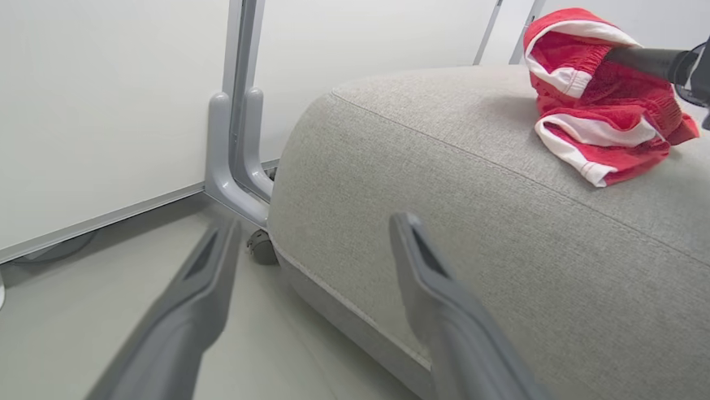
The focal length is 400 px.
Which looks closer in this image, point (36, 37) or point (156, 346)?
point (156, 346)

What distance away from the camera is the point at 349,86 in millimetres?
475

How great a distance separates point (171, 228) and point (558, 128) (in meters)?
0.616

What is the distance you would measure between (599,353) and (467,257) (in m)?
0.120

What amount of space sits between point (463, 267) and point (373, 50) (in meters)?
0.730

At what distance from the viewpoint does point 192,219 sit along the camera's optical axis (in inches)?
28.86

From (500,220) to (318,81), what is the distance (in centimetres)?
60.9

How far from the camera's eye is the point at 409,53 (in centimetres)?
110.7

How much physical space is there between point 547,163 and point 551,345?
15.1cm

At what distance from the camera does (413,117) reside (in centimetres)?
41.0

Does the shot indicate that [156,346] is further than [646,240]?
No

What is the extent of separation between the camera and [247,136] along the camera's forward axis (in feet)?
2.413

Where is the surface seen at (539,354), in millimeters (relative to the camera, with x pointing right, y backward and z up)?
(154, -342, -129)

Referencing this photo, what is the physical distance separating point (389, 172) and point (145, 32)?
372mm

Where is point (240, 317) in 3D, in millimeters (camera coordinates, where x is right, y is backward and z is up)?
(-166, -567, -170)

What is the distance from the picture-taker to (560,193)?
1.088ft

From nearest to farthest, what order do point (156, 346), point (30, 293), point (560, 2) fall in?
1. point (156, 346)
2. point (30, 293)
3. point (560, 2)

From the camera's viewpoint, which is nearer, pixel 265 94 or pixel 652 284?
pixel 652 284

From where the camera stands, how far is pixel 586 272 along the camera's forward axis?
1.024 feet

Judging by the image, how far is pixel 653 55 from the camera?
1.107ft

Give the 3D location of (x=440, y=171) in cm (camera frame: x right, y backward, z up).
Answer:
(7.9, -37.3, 2.6)

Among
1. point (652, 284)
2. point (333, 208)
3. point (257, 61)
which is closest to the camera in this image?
point (652, 284)

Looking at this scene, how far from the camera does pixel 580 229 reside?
31.7 centimetres
